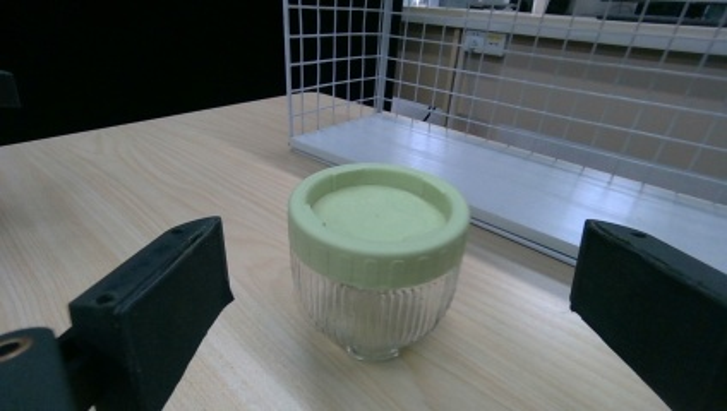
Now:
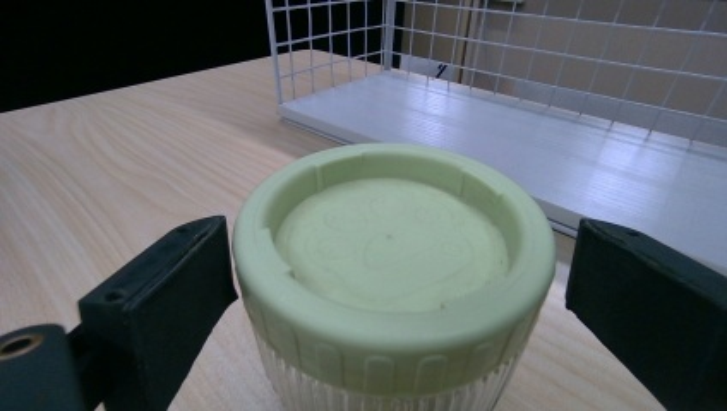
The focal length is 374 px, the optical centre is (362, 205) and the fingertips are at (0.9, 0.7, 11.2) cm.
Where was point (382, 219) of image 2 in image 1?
[373, 206]
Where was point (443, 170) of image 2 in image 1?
[411, 180]
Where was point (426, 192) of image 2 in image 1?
[401, 193]
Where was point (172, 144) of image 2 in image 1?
[203, 166]
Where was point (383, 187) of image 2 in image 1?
[374, 190]
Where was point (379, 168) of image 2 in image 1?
[372, 178]
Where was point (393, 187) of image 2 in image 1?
[380, 190]
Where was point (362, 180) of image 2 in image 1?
[361, 185]
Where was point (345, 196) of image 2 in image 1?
[350, 191]
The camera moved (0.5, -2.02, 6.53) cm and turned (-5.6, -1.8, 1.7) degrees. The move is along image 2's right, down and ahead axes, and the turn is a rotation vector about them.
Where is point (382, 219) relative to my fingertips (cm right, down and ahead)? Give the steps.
Match in image 1: (373, 206)
Lens distortion: small
Without the rotation = (373, 206) rotated by (5.6, 1.8, -1.7) degrees = (384, 169)
Shift in y = 169 - 219 = -50 px
Pixels from centre = 169 - 205 = -36 px
Depth = (focal length * move down - pixels from centre * move ahead) / shift = (374 * (-2.02) - (-36) * 6.53) / (-50) = (-755.48 - (-235.08)) / (-50) = -520.4 / (-50) = 10.4 cm
Right of the camera = (x - centre x) * depth / focal length = (382 - 362) * 10.4 / 374 = 0.6 cm
Down from the camera = (y - centre y) * depth / focal length = (219 - 205) * 10.4 / 374 = 0.4 cm
Offset = (right, down, depth) - fingertips = (0.6, 0.4, 10.4) - (0.9, 0.7, 11.2) = (-0.3, -0.3, -0.8) cm
Between the fingers? yes
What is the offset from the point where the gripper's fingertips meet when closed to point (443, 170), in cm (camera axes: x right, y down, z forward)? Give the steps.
Match in image 1: (411, 180)
Lens distortion: small
Without the rotation = (411, 180) rotated by (5.6, 1.8, -1.7) degrees = (422, 141)
Shift in y = 141 - 170 = -29 px
Pixels from centre = 141 - 205 = -64 px
Depth = (focal length * move down - pixels from centre * move ahead) / shift = (374 * (-2.02) - (-64) * 6.53) / (-29) = (-755.48 - (-417.92)) / (-29) = -337.56 / (-29) = 11.6 cm
Right of the camera = (x - centre x) * depth / focal length = (443 - 362) * 11.6 / 374 = 2.5 cm
Down from the camera = (y - centre y) * depth / focal length = (170 - 205) * 11.6 / 374 = -1.1 cm
Offset = (right, down, depth) - fingertips = (2.5, -1.1, 11.6) - (0.9, 0.7, 11.2) = (1.6, -1.8, 0.4) cm
Between the fingers? maybe
